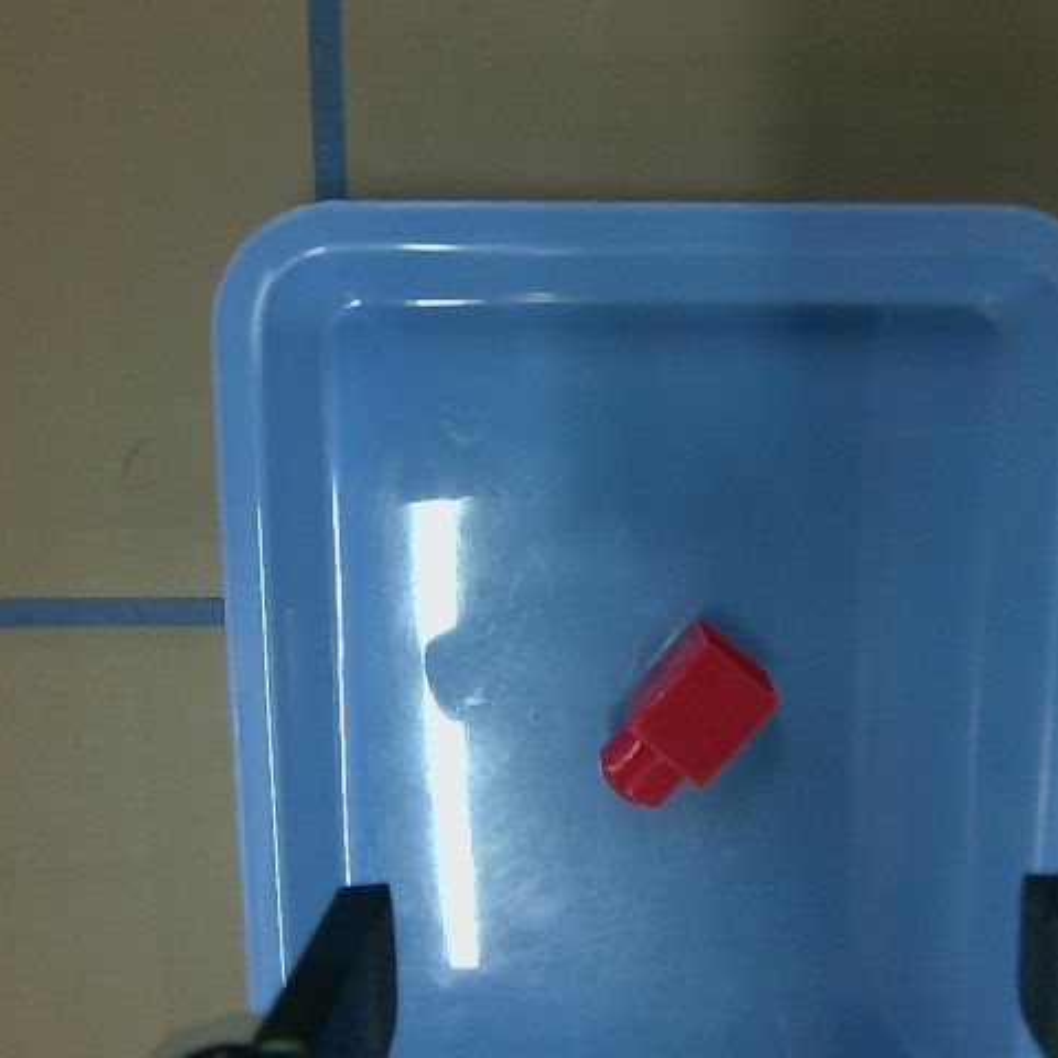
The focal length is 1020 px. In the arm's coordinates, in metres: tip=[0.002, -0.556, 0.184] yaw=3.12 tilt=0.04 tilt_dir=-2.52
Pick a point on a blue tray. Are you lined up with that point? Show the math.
Blue tray: at (530, 435)
Where the gripper would land: (650, 667)
Gap right in the image ≈ -0.037 m
Gap up in the image ≈ 0.074 m
Image right, in the arm's axes = (cos(yaw), sin(yaw)) = (cos(3.12), sin(3.12)) = (-1.000, 0.022)
Image up, in the arm's axes = (-sin(yaw), cos(yaw)) = (-0.022, -1.000)
Move = gap right · image right + gap up · image up = -0.037 · (-1.000, 0.022) + 0.074 · (-0.022, -1.000) = (0.035, -0.075) m
Goal = tip + move = (0.002, -0.556) + (0.035, -0.075) = (0.037, -0.631) m
Distance to move = √(0.035² + (-0.075)²) = 0.083 m
Lined up (within 0.02 m)? 0.083 ≥ 0.02, so no
